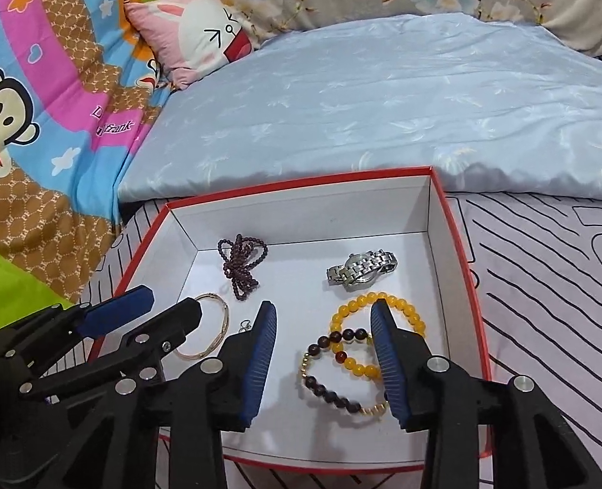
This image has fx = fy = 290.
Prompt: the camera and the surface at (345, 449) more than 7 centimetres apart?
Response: Yes.

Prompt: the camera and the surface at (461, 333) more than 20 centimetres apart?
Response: No.

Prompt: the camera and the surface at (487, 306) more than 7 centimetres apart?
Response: Yes.

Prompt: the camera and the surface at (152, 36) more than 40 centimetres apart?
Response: Yes.

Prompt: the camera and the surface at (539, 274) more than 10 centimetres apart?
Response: Yes.

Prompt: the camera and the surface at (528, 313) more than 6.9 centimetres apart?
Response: Yes.

